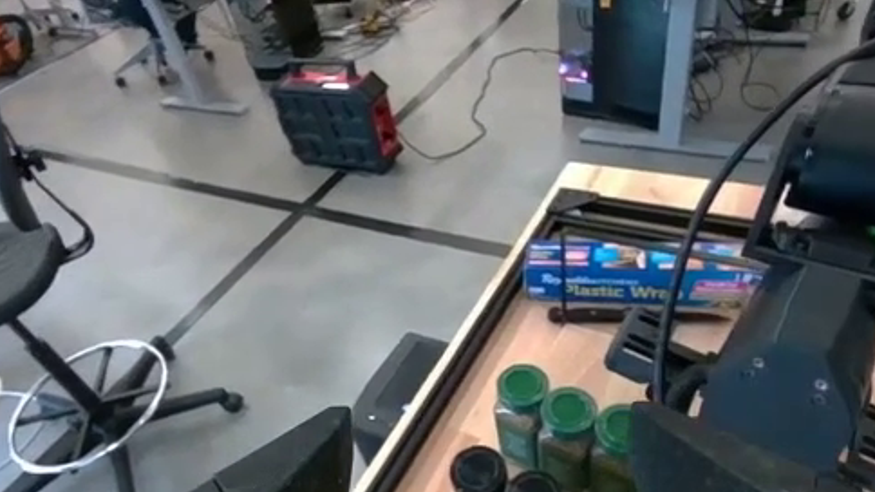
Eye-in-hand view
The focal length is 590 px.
(1) From what you can see, is the green lid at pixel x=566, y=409 too wide to fit between fingers opened to 1 inch?
Solution: Yep.
(2) Is the 1 inch opening of the gripper too small for the green-lidded spice jar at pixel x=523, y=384?
Solution: Yep.
(3) The green-lidded spice jar at pixel x=523, y=384 needs to end up where the green lid at pixel x=566, y=409 is; how far left/right, up/down and forward/back should it go by the camera's axes? (Unit: inches) Positive means left and up and forward.
Solution: (-1.3, -0.7, -0.7)
